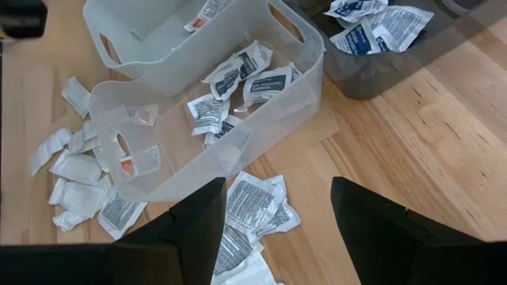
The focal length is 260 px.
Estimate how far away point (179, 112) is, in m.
0.308
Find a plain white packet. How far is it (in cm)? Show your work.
Pixel: (76, 94)
Edge pixels: (70, 104), (85, 89)
Size in the image = sqrt((85 - 70)^2 + (104 - 89)^2) = 21 px
Real size ≈ 3.1 cm
Distance from the camera = focal length * real size / size in the image = 260 * 3.1 / 21 = 38.4 cm
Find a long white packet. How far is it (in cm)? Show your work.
Pixel: (254, 197)
Edge pixels: (236, 229), (263, 181)
Size in the image = sqrt((263 - 236)^2 + (229 - 181)^2) = 55 px
Real size ≈ 5.0 cm
Distance from the camera = focal length * real size / size in the image = 260 * 5.0 / 55 = 23.6 cm
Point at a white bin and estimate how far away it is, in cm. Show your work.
Pixel: (194, 163)
Edge pixels: (108, 165), (319, 35)
Size in the image = sqrt((319 - 108)^2 + (165 - 35)^2) = 248 px
Real size ≈ 19.7 cm
Distance from the camera = focal length * real size / size in the image = 260 * 19.7 / 248 = 20.7 cm
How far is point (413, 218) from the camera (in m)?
0.069
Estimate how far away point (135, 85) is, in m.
0.270
